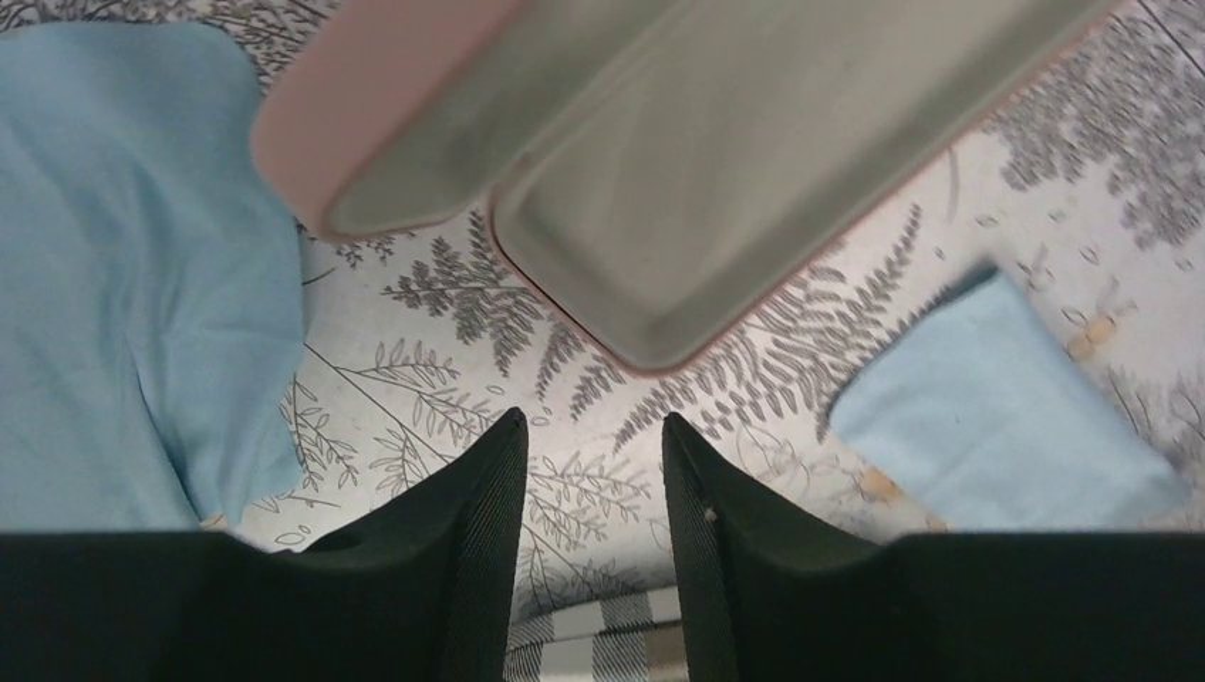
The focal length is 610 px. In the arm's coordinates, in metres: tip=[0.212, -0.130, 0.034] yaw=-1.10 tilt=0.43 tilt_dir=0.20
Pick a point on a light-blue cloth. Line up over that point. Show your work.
Light-blue cloth: at (972, 412)
Going straight down, the gripper lands at: (584, 364)
Offset right in the picture ≈ 0.128 m
Offset up in the picture ≈ -0.025 m
Picture right, in the arm's axes = (cos(yaw), sin(yaw)) = (cos(-1.10), sin(-1.10)) = (0.454, -0.891)
Picture up, in the arm's axes = (-sin(yaw), cos(yaw)) = (0.891, 0.454)
Move = offset right × picture right + offset up × picture up = 0.128 × (0.454, -0.891) + (-0.025) × (0.891, 0.454) = (0.036, -0.125) m
Goal = tip + move = (0.212, -0.130) + (0.036, -0.125) = (0.248, -0.255) m
Length of the move = √(0.036² + (-0.125)²) = 0.130 m
Lined up before the move (within 0.02 m)? 0.130 ≥ 0.02, so no
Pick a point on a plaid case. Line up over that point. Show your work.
Plaid case: at (608, 640)
Going straight down, the gripper lands at: (584, 364)
Offset right in the picture ≈ 0.005 m
Offset up in the picture ≈ -0.088 m
Picture right, in the arm's axes = (cos(yaw), sin(yaw)) = (cos(-1.10), sin(-1.10)) = (0.454, -0.891)
Picture up, in the arm's axes = (-sin(yaw), cos(yaw)) = (0.891, 0.454)
Move = offset right × picture right + offset up × picture up = 0.005 × (0.454, -0.891) + (-0.088) × (0.891, 0.454) = (-0.076, -0.044) m
Goal = tip + move = (0.212, -0.130) + (-0.076, -0.044) = (0.136, -0.174) m
Length of the move = √((-0.076)² + (-0.044)²) = 0.088 m
Lined up before the move (within 0.02 m)? 0.088 ≥ 0.02, so no
